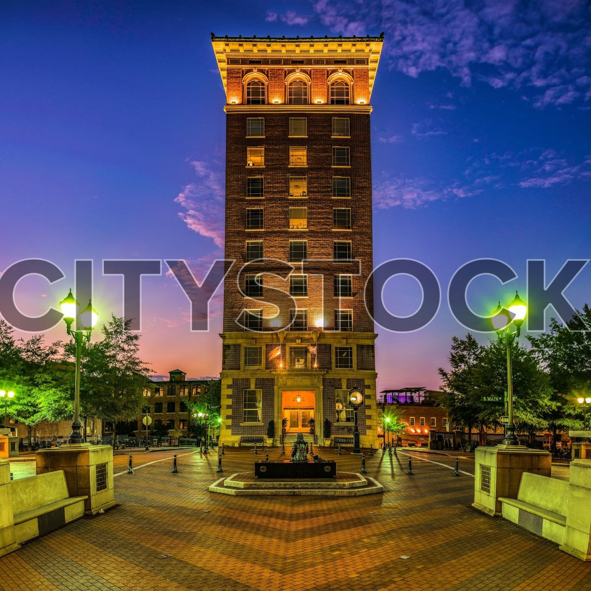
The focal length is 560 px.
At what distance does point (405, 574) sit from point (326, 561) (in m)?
1.62

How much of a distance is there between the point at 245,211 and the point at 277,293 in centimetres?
750

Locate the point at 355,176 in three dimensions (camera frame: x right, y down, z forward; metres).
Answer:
(5.07, -10.02, 46.86)

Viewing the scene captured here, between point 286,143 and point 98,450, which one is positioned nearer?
point 98,450

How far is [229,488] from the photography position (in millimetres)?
19712

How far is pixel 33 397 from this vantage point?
146 feet

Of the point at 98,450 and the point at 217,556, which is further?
the point at 98,450

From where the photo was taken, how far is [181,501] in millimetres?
17739

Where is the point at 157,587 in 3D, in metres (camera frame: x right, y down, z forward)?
(-2.32, 4.90, 9.34)

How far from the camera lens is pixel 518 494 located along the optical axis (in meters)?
14.6

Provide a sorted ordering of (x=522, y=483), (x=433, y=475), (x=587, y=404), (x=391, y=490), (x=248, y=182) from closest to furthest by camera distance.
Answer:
1. (x=522, y=483)
2. (x=391, y=490)
3. (x=433, y=475)
4. (x=587, y=404)
5. (x=248, y=182)

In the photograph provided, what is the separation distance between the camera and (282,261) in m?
45.9

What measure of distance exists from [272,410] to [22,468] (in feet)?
64.6

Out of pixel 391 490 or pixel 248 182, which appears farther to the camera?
pixel 248 182

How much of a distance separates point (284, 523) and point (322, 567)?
13.6ft

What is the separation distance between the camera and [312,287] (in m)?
45.6

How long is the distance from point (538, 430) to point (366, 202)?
82.5 ft

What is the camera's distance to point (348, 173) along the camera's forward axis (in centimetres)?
4695

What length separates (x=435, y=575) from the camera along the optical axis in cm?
997

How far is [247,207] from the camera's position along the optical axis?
46.6 metres

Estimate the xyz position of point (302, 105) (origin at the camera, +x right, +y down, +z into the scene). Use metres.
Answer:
(0.57, -16.11, 47.13)

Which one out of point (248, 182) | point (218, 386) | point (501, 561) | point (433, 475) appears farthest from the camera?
point (218, 386)

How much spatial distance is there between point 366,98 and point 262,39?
1000 centimetres
